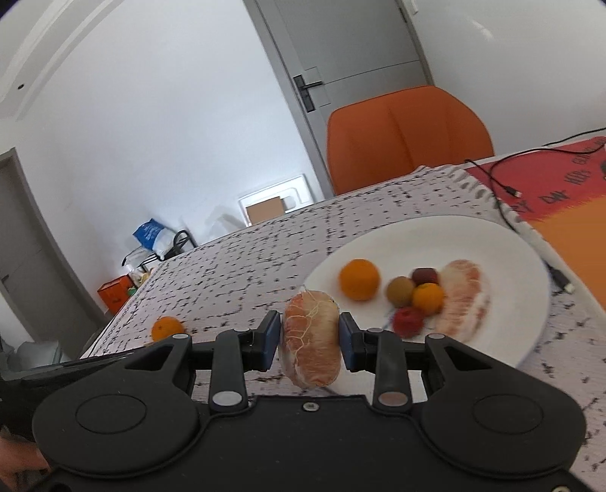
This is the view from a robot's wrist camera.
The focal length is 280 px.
Point (x=109, y=288) farther than point (x=227, y=383) by, in metres? Reply in plain English. -> It's 1.97 metres farther away.
Point (x=331, y=64) and point (x=485, y=237): which is further from the camera? Reply in plain English. -> It's point (x=331, y=64).
Could you estimate how far point (x=275, y=87) is from the camera, in metres? Reply in plain English. -> Looks like 1.45 metres.
Estimate the distance between the camera and point (x=97, y=306). In metres, please. Reply in plain English. -> 2.17 metres.
Distance, point (x=184, y=88) to point (x=331, y=64), in metres? Reply in plain English. -> Just about 0.93 metres.
